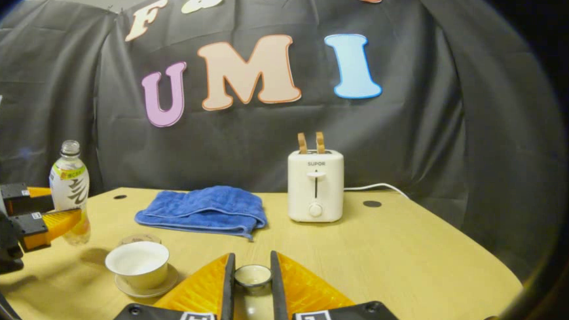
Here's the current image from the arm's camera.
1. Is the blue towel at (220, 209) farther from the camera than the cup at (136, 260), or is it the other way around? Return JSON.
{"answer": "blue towel"}
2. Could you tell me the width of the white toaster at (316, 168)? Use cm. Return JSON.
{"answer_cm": 11.6}
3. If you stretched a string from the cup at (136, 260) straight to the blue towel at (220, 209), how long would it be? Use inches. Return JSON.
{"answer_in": 9.2}
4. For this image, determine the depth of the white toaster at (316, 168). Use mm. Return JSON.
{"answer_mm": 396}
